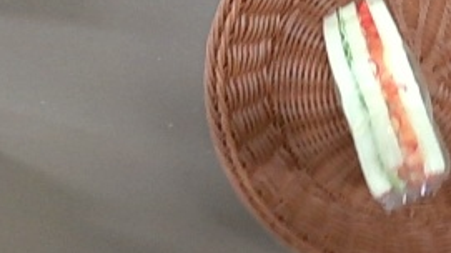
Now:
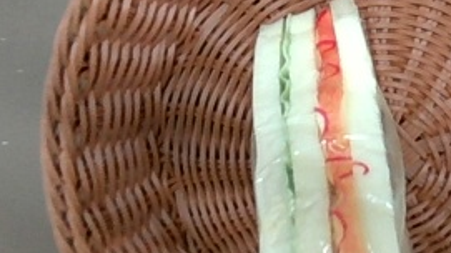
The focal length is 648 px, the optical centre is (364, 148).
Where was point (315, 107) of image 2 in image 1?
[368, 59]
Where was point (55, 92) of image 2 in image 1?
[211, 81]
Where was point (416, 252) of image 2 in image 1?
[446, 140]
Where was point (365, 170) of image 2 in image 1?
[404, 89]
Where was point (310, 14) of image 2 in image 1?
[352, 4]
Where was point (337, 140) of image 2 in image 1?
[385, 75]
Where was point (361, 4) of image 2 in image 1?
out of view
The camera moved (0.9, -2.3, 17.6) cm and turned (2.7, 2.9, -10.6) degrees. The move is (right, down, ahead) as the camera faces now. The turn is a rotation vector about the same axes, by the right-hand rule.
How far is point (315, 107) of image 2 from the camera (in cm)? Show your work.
Match in image 1: (368, 59)
Lens distortion: small
Without the rotation = (368, 59) rotated by (-2.7, -2.9, 10.6) degrees = (349, 89)
Shift in x = 349 − 315 = 34 px
Pixels from centre = 349 − 364 = -15 px
Depth = (focal length × move right − pixels from centre × move ahead) ÷ shift = (648 × 0.9 − (-15) × 17.6) ÷ 34 = (583.2 − (-264)) ÷ 34 = 847.2 ÷ 34 = 24.9 cm
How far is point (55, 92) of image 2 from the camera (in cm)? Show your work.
Match in image 1: (211, 81)
Lens distortion: small
Without the rotation = (211, 81) rotated by (-2.7, -2.9, 10.6) degrees = (189, 81)
Shift in x = 189 − 55 = 134 px
Pixels from centre = 189 − 364 = -175 px
Depth = (focal length × move right − pixels from centre × move ahead) ÷ shift = (648 × 0.9 − (-175) × 17.6) ÷ 134 = (583.2 − (-3080)) ÷ 134 = 3663.2 ÷ 134 = 27.3 cm
